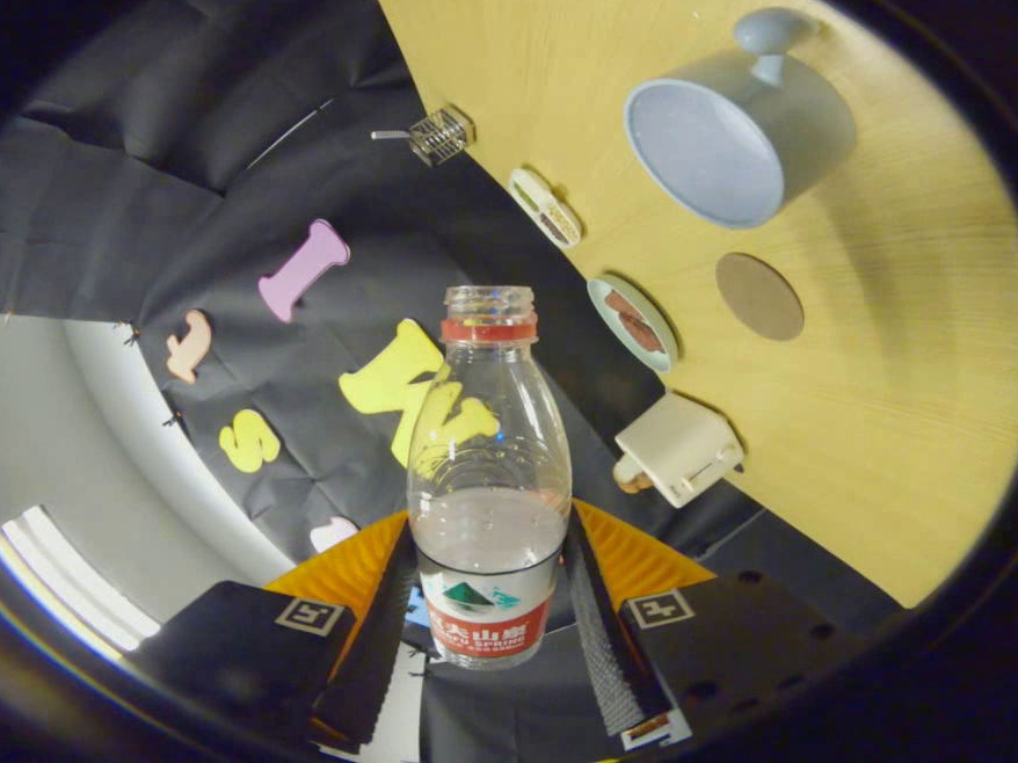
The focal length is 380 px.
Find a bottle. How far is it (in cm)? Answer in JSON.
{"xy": [487, 457], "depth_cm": 10.5}
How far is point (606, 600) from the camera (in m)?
0.075
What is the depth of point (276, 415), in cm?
101.7
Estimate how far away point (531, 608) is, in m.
0.109
